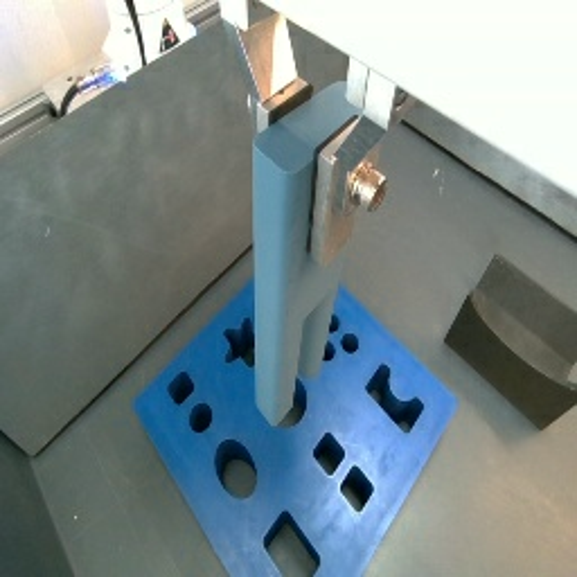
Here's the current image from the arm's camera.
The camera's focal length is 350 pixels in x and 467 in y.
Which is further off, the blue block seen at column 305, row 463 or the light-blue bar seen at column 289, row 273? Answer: the blue block
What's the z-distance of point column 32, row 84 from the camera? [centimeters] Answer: 73.1 centimeters
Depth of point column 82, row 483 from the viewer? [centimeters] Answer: 36.7 centimeters
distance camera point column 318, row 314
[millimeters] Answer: 202 millimeters
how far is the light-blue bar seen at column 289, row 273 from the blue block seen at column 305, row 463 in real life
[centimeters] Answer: 21.7 centimeters
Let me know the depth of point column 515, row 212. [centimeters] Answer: 51.4 centimeters
